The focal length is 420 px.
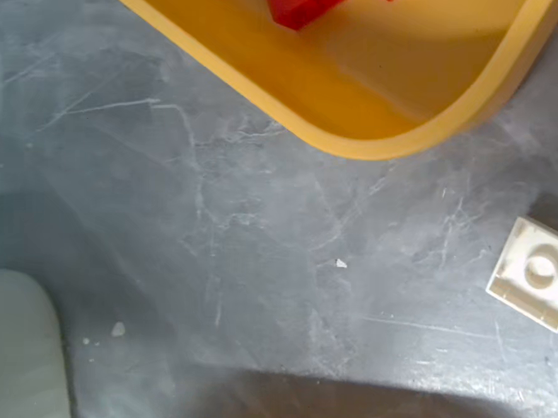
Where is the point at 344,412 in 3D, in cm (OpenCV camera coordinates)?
(3.4, 9.7, 21.6)

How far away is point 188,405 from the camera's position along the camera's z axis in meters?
0.29

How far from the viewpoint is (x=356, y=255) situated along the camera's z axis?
204 millimetres

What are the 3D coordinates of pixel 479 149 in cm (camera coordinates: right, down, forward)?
(8.1, -2.4, 16.1)

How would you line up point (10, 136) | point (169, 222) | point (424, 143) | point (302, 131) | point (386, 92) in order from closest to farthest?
point (424, 143), point (302, 131), point (386, 92), point (169, 222), point (10, 136)

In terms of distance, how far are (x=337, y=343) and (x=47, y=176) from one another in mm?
253

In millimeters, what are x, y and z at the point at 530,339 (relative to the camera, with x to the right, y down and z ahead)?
(100, 51, 151)

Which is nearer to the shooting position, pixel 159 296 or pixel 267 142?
pixel 267 142

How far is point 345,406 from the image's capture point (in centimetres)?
21.6

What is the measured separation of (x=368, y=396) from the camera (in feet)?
0.68

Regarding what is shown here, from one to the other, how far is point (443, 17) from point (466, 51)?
0.02 metres

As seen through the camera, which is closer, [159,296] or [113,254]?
[159,296]

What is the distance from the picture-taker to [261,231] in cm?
24.4

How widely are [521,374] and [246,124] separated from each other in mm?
180

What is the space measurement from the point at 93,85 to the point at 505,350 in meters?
0.29

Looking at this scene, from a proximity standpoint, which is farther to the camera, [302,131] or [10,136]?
[10,136]

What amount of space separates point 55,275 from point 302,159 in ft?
0.77

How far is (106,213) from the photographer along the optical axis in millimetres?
332

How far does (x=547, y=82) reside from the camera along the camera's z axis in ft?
0.46

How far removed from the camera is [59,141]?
35.9 centimetres

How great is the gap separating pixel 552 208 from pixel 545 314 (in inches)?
1.54

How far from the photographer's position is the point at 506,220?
155 millimetres

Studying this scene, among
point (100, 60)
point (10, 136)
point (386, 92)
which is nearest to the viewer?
point (386, 92)
